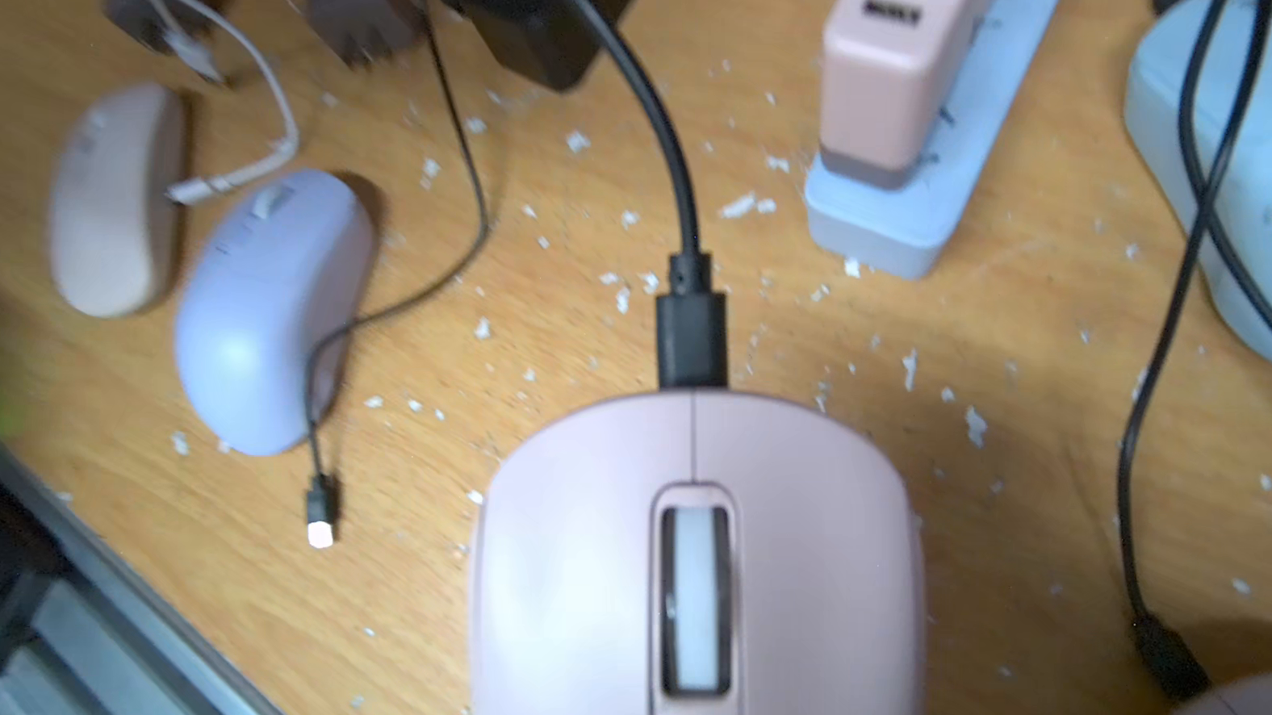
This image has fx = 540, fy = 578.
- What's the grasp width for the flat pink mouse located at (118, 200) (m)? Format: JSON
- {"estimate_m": 0.05}
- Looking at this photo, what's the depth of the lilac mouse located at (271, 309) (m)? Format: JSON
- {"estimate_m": 0.20}
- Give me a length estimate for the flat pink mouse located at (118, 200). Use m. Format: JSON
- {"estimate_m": 0.10}
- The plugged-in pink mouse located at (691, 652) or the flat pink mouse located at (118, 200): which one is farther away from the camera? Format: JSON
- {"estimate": "flat pink mouse"}
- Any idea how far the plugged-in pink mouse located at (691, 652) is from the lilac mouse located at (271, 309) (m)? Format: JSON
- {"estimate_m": 0.21}
